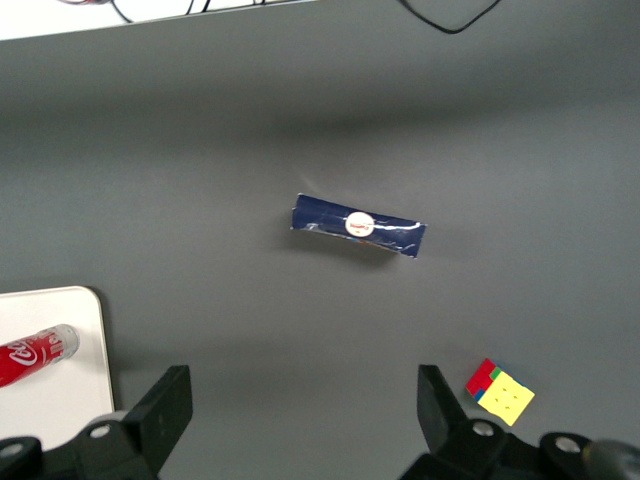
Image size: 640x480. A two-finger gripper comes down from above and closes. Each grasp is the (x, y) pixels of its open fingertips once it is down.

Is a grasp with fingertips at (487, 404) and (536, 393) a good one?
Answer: No

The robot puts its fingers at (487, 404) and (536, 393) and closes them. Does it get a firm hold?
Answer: No

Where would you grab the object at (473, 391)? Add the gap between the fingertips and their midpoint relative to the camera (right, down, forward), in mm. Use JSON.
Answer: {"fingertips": [[466, 397], [525, 377]], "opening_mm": 90, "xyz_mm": [247, 213, 552]}

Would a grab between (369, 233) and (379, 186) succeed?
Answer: No

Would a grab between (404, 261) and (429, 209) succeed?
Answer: No

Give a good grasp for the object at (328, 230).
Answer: [[350, 247], [361, 202]]

